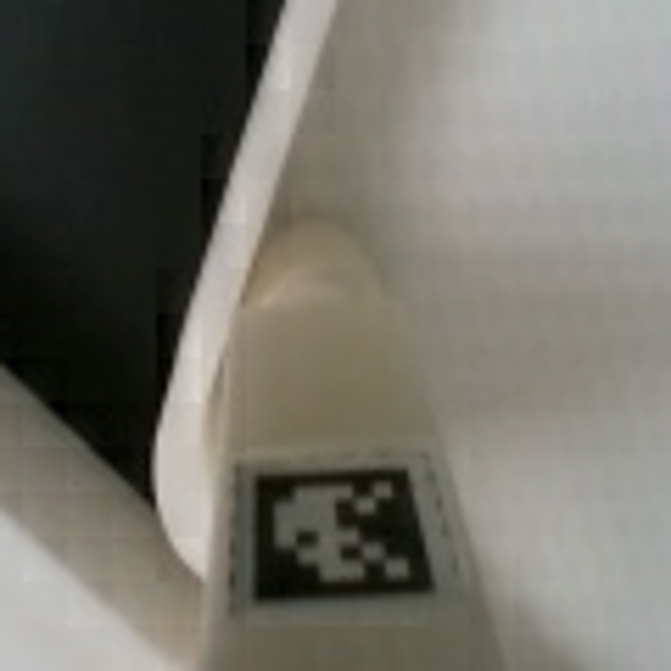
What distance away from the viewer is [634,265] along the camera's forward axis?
0.19m

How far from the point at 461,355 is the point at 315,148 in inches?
1.58

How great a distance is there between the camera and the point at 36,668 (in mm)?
173

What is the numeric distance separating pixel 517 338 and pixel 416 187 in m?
0.03

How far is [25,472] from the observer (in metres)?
0.18

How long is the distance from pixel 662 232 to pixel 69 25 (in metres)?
0.12

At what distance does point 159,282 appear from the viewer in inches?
7.40

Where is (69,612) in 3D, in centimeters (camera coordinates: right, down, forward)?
(-5.2, 3.1, 17.2)

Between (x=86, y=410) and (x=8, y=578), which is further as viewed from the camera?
(x=86, y=410)

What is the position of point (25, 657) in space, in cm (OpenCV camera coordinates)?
(-6.2, 3.6, 17.3)

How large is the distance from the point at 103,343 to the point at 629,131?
0.11 metres

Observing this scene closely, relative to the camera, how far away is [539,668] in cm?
20.4

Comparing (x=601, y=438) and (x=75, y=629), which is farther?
(x=601, y=438)

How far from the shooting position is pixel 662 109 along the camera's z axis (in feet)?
0.60

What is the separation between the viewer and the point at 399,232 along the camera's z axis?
18.5cm

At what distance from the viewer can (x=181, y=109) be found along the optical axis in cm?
18.2

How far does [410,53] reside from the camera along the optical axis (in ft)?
0.58

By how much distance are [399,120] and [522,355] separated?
0.129 ft

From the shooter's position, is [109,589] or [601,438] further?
[601,438]

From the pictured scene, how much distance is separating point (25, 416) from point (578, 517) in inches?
4.78

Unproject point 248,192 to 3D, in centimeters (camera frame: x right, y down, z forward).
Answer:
(-1.4, -1.3, 14.3)
